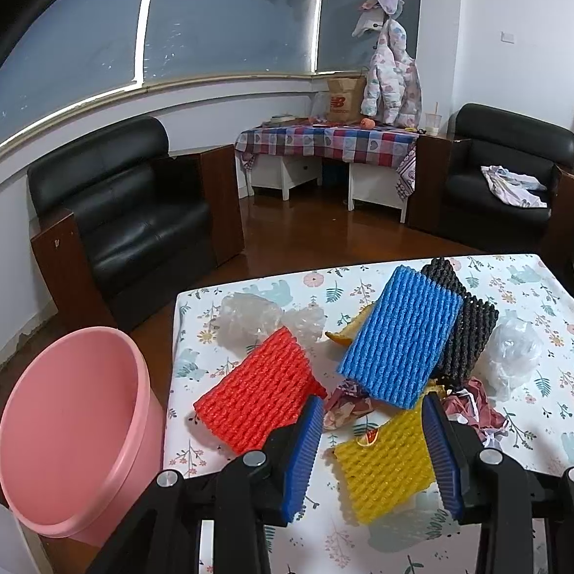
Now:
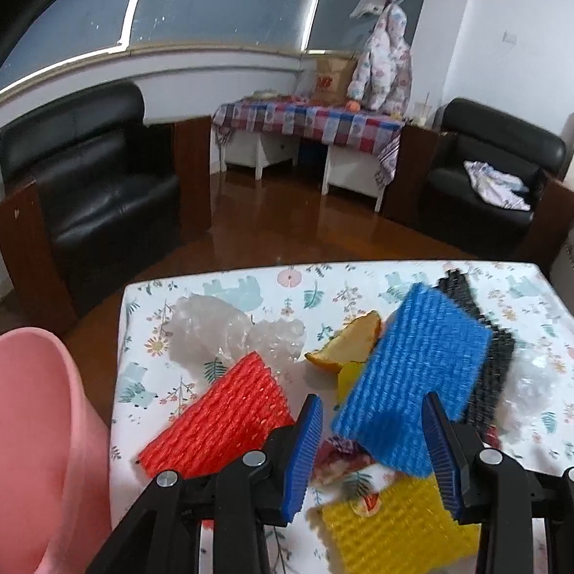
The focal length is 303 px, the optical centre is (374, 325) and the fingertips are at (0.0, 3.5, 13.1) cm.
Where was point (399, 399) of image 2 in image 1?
[385, 348]
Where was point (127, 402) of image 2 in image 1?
[183, 377]
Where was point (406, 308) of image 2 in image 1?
[389, 284]
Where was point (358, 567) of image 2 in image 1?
[360, 492]
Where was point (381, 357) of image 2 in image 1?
[370, 321]
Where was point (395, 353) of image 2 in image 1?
[381, 316]
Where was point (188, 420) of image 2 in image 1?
[224, 386]
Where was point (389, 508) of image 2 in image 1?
[384, 439]
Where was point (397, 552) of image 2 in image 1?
[390, 475]
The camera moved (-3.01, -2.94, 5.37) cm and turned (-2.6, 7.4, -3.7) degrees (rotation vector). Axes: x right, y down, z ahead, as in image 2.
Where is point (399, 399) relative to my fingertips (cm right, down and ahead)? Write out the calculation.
In image 1: (385, 348)
Lens distortion: small
With the camera's turn undone = (385, 348) rotated by (2.6, -7.4, 3.7) degrees = (345, 334)
Parallax in y = 334 - 399 = -65 px
Pixels from centre = 334 - 325 = 9 px
Depth = (focal length * move down - pixels from centre * move ahead) / parallax = (303 * (-2.94) - 9 * 5.37) / (-65) = (-890.82 - 48.33) / (-65) = -939.15 / (-65) = 14.4 cm
Right of the camera = (x - centre x) * depth / focal length = (399 - 374) * 14.4 / 303 = 1.2 cm
Down from the camera = (y - centre y) * depth / focal length = (399 - 325) * 14.4 / 303 = 3.5 cm
Offset = (right, down, depth) - fingertips = (1.2, 3.5, 14.4) - (0.0, 3.5, 13.1) = (1.2, 0.0, 1.3) cm
Between the fingers? maybe
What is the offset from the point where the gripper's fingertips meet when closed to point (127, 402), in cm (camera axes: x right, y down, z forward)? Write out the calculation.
In image 1: (183, 377)
Lens distortion: too large to triangulate
Estimated depth: about 15.3 cm
Right of the camera: about -17.1 cm
Down from the camera: about 5.3 cm
Offset = (right, down, depth) - fingertips = (-17.1, 5.3, 15.3) - (0.0, 3.5, 13.1) = (-17.1, 1.8, 2.2) cm
Between the fingers? no
